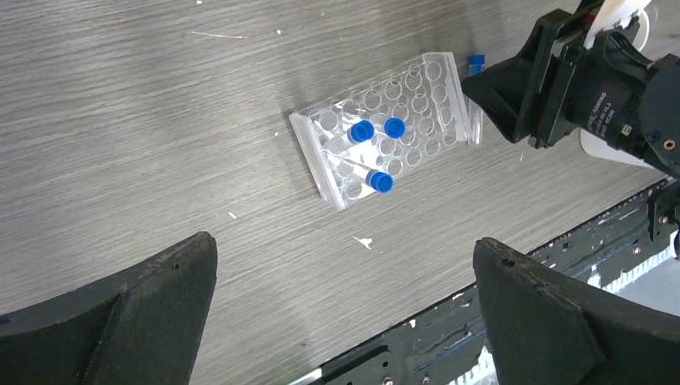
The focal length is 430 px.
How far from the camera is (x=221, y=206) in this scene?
0.32 m

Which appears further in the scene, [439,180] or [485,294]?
[439,180]

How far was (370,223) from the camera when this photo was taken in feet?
1.26

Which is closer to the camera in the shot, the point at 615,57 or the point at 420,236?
the point at 615,57

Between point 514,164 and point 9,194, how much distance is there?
42.0 cm

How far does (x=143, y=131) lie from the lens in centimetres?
28.8

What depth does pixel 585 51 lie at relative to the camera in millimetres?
260

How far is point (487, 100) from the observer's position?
36.2 centimetres

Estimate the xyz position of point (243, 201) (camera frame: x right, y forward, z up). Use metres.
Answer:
(-0.073, 0.330, -0.007)

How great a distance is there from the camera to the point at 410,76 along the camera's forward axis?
0.33 metres

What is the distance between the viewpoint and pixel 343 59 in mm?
333

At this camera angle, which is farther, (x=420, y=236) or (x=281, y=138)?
(x=420, y=236)

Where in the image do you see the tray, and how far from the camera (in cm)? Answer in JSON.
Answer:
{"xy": [327, 145], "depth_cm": 31.4}

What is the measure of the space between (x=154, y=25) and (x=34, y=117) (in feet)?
0.30

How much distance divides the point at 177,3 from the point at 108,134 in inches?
3.75

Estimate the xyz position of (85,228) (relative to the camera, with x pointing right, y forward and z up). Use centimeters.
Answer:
(-16.9, 28.9, -2.4)

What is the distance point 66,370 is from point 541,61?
0.977 ft

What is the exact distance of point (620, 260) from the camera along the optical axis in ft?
1.84
